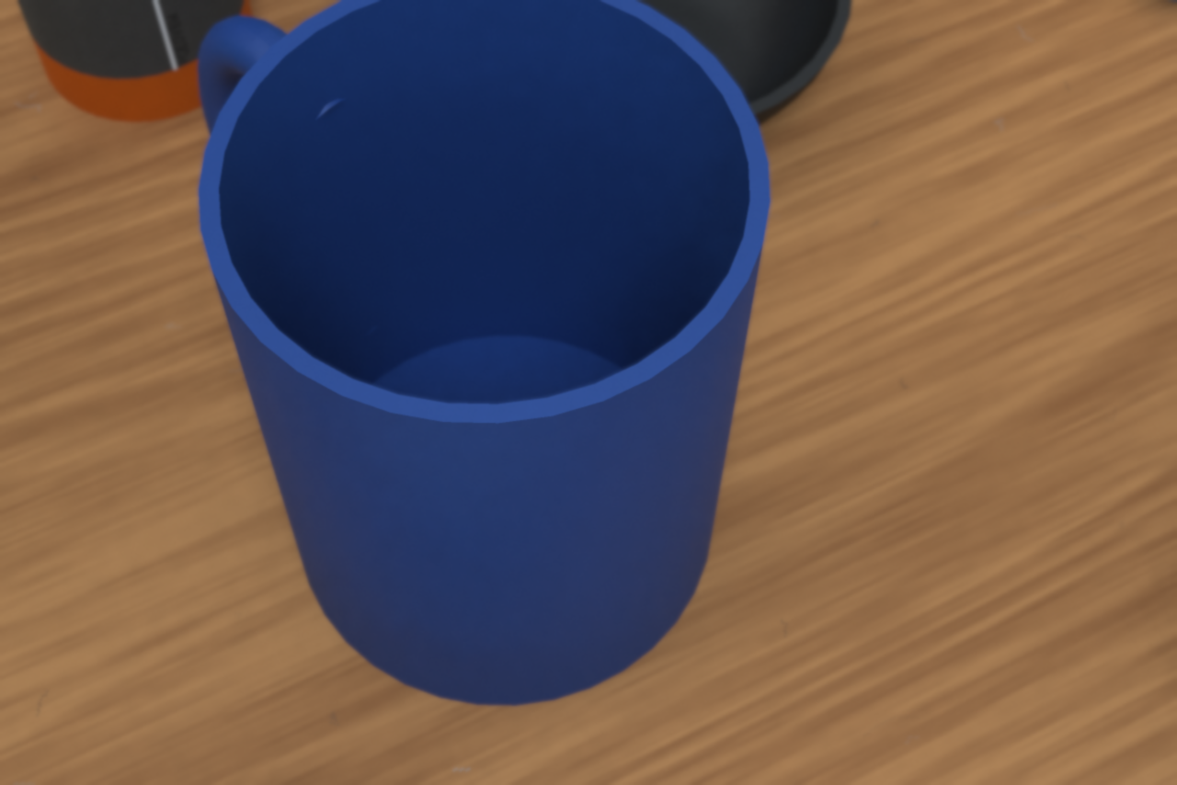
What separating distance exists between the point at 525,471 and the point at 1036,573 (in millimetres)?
139

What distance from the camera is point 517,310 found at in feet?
1.146

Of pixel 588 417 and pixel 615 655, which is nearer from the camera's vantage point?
pixel 588 417

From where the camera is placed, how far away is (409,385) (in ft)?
1.152

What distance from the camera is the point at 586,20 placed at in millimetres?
272

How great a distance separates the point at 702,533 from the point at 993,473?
0.245 feet

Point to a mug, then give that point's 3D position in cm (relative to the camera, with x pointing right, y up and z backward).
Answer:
(487, 281), at (-2.0, 2.2, -34.0)

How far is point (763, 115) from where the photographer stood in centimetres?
36.1

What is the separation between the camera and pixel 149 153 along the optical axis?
0.387 m

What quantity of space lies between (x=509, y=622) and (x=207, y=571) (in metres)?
0.078

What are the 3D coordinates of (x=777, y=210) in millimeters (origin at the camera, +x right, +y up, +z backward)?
(43, 41, -381)

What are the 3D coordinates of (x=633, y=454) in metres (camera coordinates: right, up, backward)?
(0.007, -0.009, -0.248)

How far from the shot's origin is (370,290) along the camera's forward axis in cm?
32.5

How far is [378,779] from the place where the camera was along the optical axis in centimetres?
31.2

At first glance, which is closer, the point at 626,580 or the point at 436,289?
the point at 626,580

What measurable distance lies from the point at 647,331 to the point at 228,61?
98 mm

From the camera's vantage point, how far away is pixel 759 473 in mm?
346

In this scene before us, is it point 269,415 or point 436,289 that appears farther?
point 436,289
